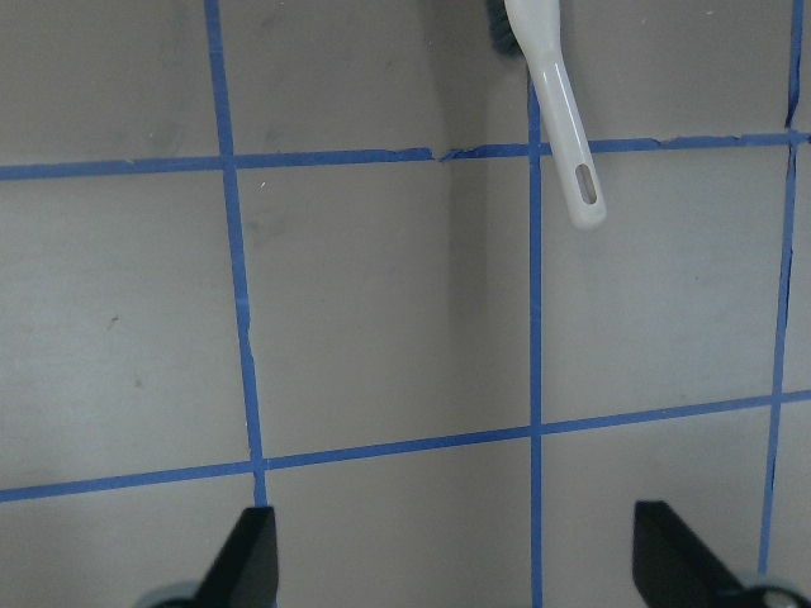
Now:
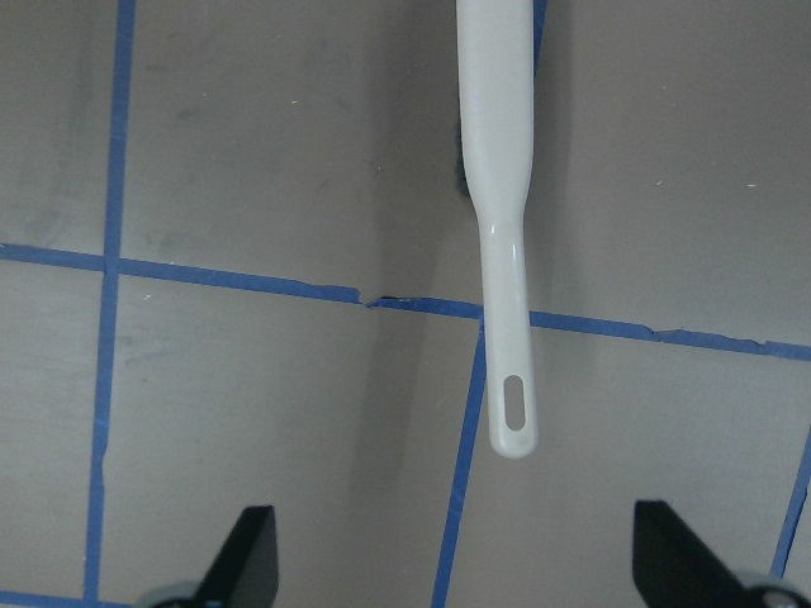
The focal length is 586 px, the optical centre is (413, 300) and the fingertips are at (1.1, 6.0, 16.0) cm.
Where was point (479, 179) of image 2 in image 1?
[521, 22]
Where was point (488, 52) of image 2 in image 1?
out of view
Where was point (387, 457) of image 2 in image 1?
[475, 284]
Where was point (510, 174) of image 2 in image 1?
[545, 11]
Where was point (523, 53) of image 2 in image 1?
out of view
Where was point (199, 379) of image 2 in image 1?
[316, 248]
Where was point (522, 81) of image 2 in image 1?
out of view
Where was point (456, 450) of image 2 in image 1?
[528, 267]
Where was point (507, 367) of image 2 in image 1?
[575, 158]
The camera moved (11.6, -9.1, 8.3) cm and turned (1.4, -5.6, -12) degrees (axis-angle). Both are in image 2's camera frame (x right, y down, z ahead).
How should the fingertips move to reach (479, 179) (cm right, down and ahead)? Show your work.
Same point in image 1: (521, 22)
Lens distortion: small
Without the rotation = (521, 22) rotated by (-1.4, 5.6, 12) degrees = (635, 67)
Parallax in x = 635 - 479 = 156 px
Pixels from centre = 635 - 413 = 222 px
Depth = (focal length * move right - pixels from centre * move ahead) / parallax = (586 * 11.6 - 222 * 8.3) / 156 = (6797.6 - 1842.6) / 156 = 4955 / 156 = 31.8 cm
Right of the camera = (x - centre x) * depth / focal length = (479 - 413) * 31.8 / 586 = 3.6 cm
Down from the camera = (y - centre y) * depth / focal length = (179 - 300) * 31.8 / 586 = -6.6 cm
Offset = (right, down, depth) - fingertips = (3.6, -6.6, 31.8) - (1.1, 6.0, 16.0) = (2.5, -12.6, 15.8) cm
Is that point where the fingertips would close? no
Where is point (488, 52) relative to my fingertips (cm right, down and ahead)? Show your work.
Same point in image 1: out of view, so can't triangulate
Estimated depth ~ 30.2 cm
Right of the camera = (x - centre x) * depth / focal length = (488 - 413) * 30.2 / 586 = 3.9 cm
Down from the camera = (y - centre y) * depth / focal length = (52 - 300) * 30.2 / 586 = -12.8 cm
Offset = (right, down, depth) - fingertips = (3.9, -12.8, 30.2) - (1.1, 6.0, 16.0) = (2.8, -18.8, 14.2) cm
Is that point where the fingertips would close? no
